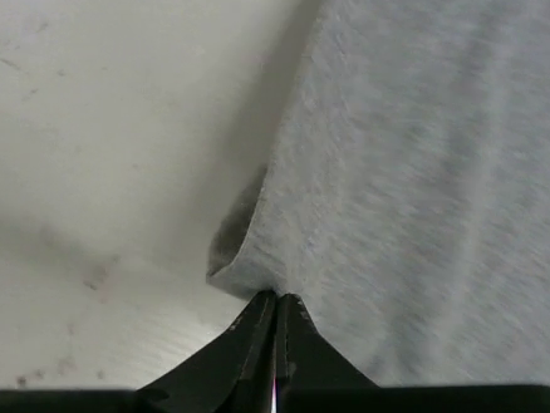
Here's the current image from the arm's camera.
The depth at point [83, 136] is 16.9 centimetres.
The camera is separated from point [248, 126] by 18.2 centimetres.
Along the camera's viewing axis, point [126, 369] is 18.1 centimetres out.
As far as I can tell, point [425, 249] is 20.2 centimetres from the camera.
The real-world distance between point [119, 330] and point [244, 180] is approximately 7.2 centimetres.
The z-distance from the camera to point [119, 330] is 17.9 centimetres.
Between point [9, 151] and point [425, 249], the distance is 15.8 centimetres.
